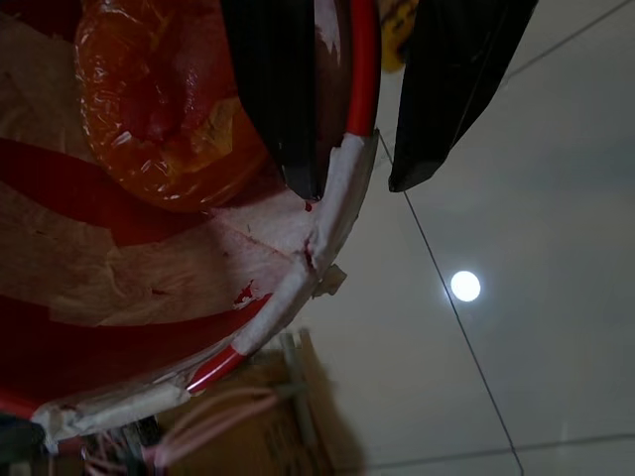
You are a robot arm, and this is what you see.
What's the distance to the red bowl at pixel (130, 328) from the camera position (m)? A rough figure will do. Answer: about 0.13 m
Find the distance between the point at (279, 303) and the camera. Answer in m. A rough figure will do. Answer: about 0.08 m
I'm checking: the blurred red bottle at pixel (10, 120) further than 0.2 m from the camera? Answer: This photo doesn't show any blurred red bottle.
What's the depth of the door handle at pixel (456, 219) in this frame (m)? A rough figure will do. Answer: I'd need a view that shows the door handle, and this one doesn't.
